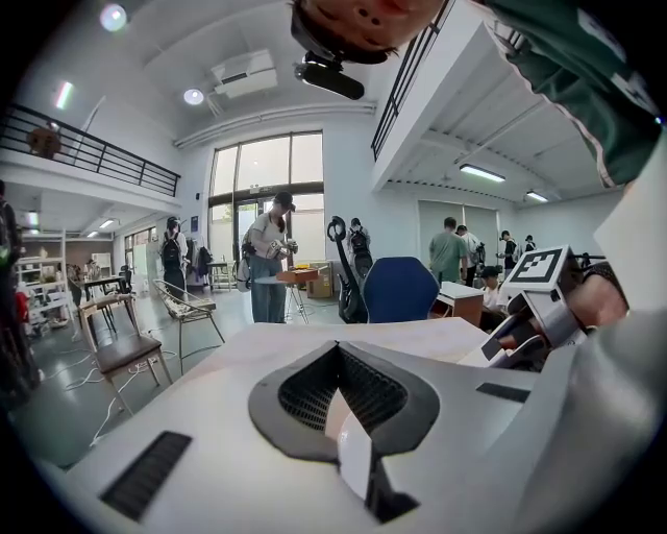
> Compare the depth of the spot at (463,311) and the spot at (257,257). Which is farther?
The spot at (257,257)
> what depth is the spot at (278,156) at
3.57 meters
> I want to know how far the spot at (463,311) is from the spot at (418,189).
3.47 meters
